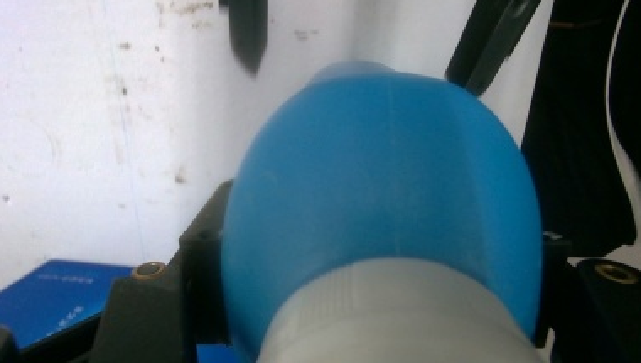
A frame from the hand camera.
- Nearer to camera: the spot at x=129, y=193, or the rounded blue shoulder near x=385, y=189?
- Pretty sure it's the rounded blue shoulder near x=385, y=189.
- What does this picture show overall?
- A blue bottle with a whitish cap is seen close up between black gripper parts, above a marked white surface with a blue printed item at the lower left.
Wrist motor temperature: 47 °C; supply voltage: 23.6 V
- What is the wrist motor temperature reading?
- 47 °C
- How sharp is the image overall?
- The image is rather soft and slightly blurry, with little fine detail.
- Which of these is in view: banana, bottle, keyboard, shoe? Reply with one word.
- Bottle
